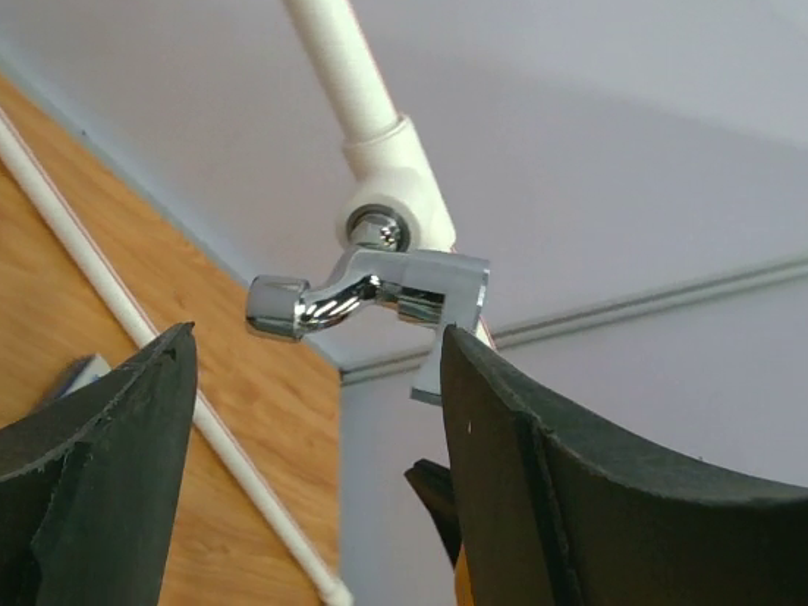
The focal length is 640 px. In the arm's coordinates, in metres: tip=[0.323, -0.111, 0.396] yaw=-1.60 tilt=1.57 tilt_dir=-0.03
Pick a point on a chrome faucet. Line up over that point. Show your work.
Chrome faucet: at (423, 282)
Spot straight below the gripper: left of the picture
Error right in the picture ≈ 0.061 m
Error up in the picture ≈ 0.054 m
Picture right, in the arm's axes = (cos(yaw), sin(yaw)) = (cos(-1.60), sin(-1.60)) = (-0.029, -1.000)
Picture up, in the arm's axes = (-sin(yaw), cos(yaw)) = (1.000, -0.029)
Move = error right * picture right + error up * picture up = 0.061 * (-0.029, -1.000) + 0.054 * (1.000, -0.029) = (0.052, -0.063) m
Target = tip + move = (0.323, -0.111) + (0.052, -0.063) = (0.375, -0.174) m
Length of the move = sqrt(0.052^2 + (-0.063)^2) = 0.082 m
Lined up already (within 0.02 m)? 0.082 >= 0.02, so no
